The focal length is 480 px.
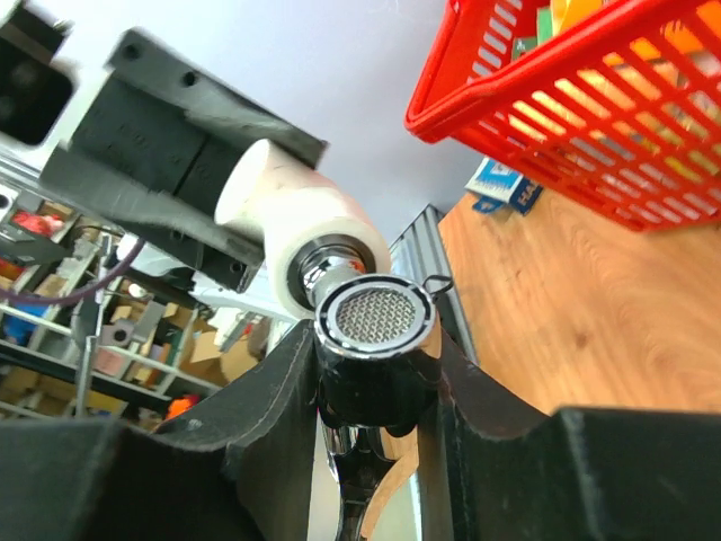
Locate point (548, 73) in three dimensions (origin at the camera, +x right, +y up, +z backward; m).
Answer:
(0.097, 0.101, -0.245)

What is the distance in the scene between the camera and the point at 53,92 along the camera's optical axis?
220 millimetres

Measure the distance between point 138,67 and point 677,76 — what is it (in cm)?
26.9

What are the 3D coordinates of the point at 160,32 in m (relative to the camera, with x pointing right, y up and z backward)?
(-0.261, 0.311, -0.628)

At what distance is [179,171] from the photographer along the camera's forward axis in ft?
0.734

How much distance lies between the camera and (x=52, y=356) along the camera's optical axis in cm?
419.2

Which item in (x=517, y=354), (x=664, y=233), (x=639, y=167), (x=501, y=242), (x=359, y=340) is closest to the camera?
(x=359, y=340)

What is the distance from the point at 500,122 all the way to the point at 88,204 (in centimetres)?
25.0

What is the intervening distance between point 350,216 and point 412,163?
63.8cm

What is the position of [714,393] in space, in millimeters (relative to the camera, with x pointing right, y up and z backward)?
(242, -84, -324)

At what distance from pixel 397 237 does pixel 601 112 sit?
0.575 metres

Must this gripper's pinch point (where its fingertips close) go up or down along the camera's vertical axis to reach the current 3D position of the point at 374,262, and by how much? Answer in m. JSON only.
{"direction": "up", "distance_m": 0.020}

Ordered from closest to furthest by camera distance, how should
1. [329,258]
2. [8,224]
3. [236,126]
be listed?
[329,258] < [236,126] < [8,224]

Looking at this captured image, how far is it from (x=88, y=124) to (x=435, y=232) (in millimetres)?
591

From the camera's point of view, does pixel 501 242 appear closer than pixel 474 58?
No

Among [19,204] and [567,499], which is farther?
[19,204]

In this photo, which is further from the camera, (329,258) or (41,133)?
(41,133)

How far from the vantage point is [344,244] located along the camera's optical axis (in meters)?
0.148

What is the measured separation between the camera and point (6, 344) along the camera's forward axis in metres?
4.107

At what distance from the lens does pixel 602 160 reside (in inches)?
13.09

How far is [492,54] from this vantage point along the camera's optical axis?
0.391 m

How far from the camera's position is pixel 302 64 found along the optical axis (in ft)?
2.161

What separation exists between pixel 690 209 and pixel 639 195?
0.036 m

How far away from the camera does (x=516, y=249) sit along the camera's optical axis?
22.53 inches

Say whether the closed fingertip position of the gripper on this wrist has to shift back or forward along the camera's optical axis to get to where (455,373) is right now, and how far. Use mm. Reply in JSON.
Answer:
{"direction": "back", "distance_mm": 53}

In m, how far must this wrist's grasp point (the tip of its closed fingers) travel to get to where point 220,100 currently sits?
0.108

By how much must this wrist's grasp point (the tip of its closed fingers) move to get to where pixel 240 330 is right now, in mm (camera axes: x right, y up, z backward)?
(-375, -173, -1385)
